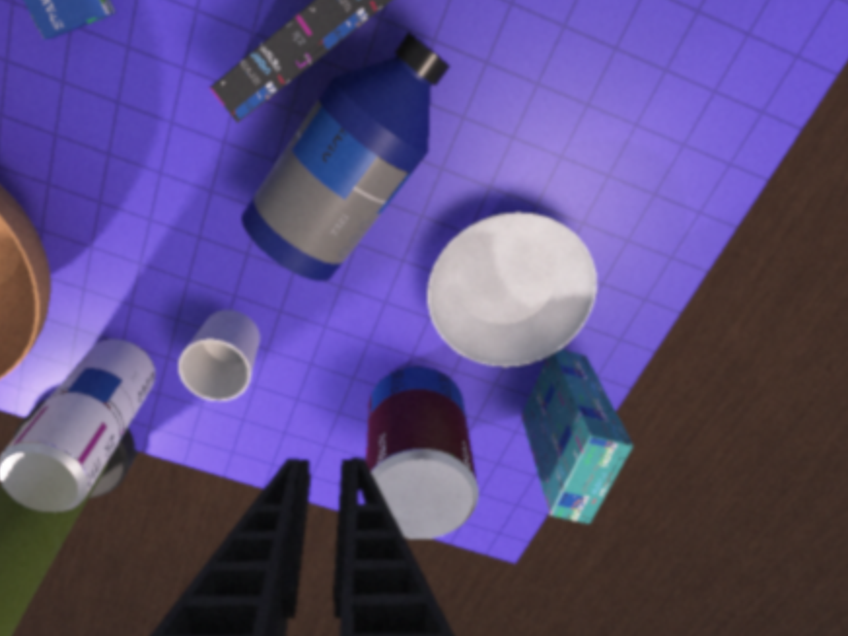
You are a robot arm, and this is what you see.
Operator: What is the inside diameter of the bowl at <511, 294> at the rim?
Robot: approx. 11.0 centimetres
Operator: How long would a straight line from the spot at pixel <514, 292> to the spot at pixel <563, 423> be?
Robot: approx. 9.7 centimetres
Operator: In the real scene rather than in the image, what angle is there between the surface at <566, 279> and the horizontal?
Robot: approx. 42°
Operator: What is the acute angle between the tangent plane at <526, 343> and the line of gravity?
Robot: approx. 40°
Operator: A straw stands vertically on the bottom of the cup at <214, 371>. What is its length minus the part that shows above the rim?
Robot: approx. 4.5 centimetres
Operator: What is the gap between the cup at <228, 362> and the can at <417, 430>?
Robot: approx. 9.0 centimetres
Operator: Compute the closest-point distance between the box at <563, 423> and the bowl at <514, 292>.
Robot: approx. 1.2 centimetres
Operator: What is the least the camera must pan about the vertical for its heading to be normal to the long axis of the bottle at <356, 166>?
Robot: approx. 52°
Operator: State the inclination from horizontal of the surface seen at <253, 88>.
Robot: approx. 0°
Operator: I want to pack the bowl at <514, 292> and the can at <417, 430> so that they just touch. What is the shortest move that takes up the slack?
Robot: approx. 3.0 centimetres
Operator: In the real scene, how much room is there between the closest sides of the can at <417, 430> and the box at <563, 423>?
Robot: approx. 4.6 centimetres
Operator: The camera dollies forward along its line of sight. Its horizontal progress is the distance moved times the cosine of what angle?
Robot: approx. 63°
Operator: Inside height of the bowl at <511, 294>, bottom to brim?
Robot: approx. 2.5 centimetres
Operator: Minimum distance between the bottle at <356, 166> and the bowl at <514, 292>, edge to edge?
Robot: approx. 4.9 centimetres
